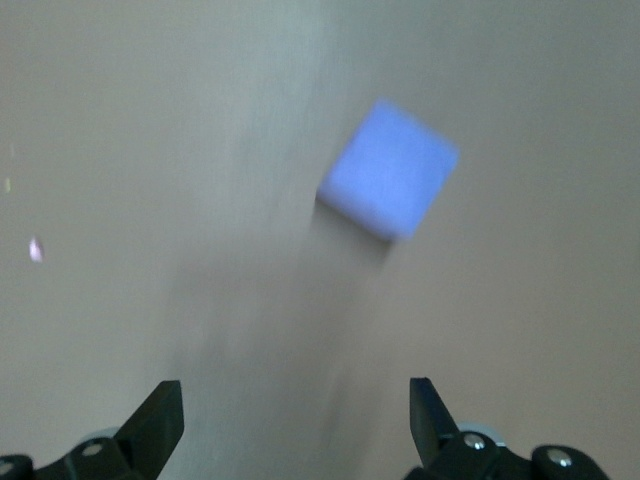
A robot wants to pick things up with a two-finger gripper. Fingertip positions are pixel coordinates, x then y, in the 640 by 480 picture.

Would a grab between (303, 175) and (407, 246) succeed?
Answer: Yes

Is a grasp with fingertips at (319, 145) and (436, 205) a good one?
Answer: Yes

